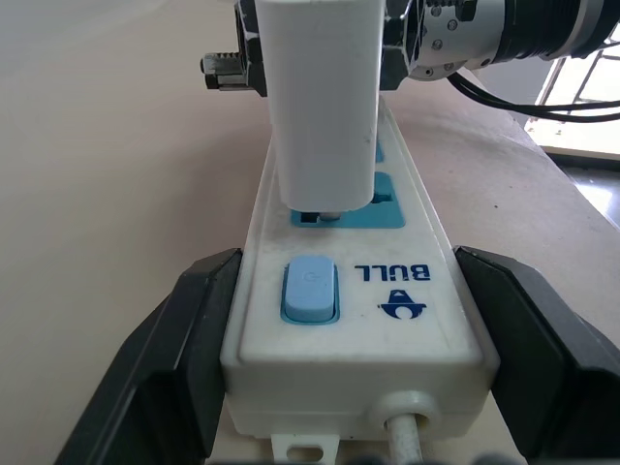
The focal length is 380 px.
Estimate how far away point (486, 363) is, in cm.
7.3
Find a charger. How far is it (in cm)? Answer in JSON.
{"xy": [325, 96], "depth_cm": 7.4}
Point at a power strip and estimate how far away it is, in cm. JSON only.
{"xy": [353, 328], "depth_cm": 8.0}
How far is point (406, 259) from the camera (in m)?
0.10
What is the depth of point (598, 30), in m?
0.21
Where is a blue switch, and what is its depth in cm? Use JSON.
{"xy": [308, 289], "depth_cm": 8.5}
